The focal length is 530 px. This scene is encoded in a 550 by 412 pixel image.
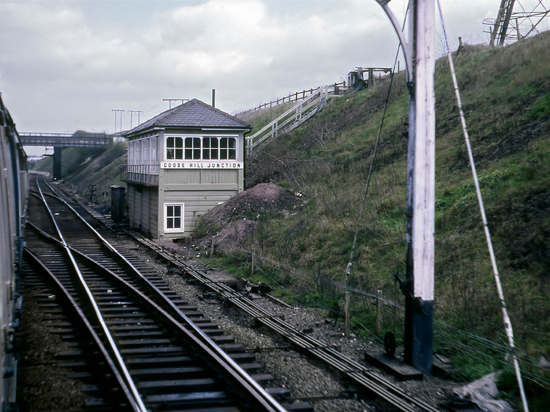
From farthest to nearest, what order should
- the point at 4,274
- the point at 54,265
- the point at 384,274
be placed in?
the point at 54,265
the point at 384,274
the point at 4,274

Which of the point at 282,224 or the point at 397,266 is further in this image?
the point at 282,224

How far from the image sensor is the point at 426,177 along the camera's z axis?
7.56 metres

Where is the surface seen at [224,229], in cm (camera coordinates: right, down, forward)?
(-187, 88, 1967)

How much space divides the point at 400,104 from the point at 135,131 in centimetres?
1330

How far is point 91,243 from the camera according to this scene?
2063 cm

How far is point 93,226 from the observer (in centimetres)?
2607

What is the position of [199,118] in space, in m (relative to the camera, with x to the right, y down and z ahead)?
(-3.16, -3.67, 22.47)

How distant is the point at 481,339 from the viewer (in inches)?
283

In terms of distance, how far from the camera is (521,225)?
1067 cm

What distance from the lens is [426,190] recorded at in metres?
7.56

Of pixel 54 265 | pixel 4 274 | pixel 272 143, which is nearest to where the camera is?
pixel 4 274

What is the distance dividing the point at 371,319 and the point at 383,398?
367 cm

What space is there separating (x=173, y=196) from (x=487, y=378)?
16671mm

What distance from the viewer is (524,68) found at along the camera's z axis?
65.8 ft

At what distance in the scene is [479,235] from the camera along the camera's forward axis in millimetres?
11310

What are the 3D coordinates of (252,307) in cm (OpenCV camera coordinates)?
(-45, 206, 1077)

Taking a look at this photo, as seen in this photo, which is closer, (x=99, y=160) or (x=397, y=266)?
(x=397, y=266)

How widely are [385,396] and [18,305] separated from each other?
643 cm

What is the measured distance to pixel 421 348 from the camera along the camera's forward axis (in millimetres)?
7495

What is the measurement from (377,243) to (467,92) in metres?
11.6

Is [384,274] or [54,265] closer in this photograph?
[384,274]

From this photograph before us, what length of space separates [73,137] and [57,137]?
2.29m
